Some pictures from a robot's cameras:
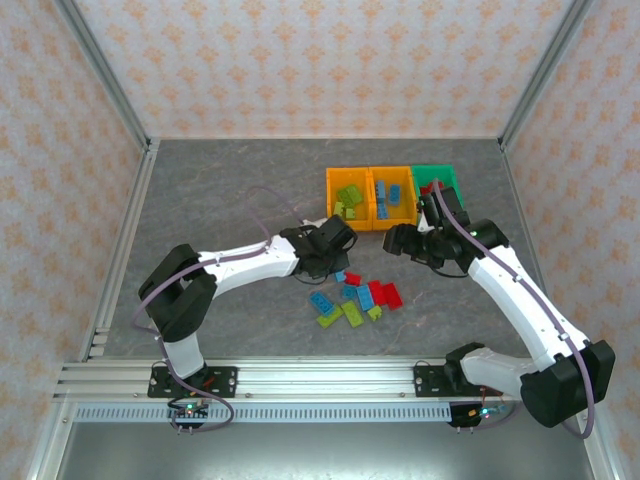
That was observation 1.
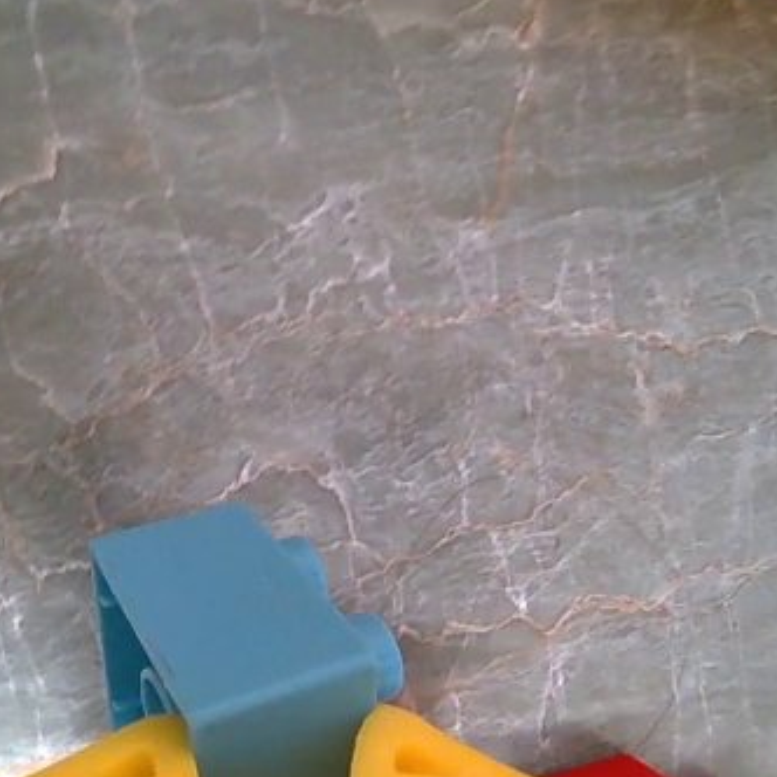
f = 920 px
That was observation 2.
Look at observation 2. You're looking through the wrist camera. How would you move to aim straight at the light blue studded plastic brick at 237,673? 3 mm left, 14 mm up.
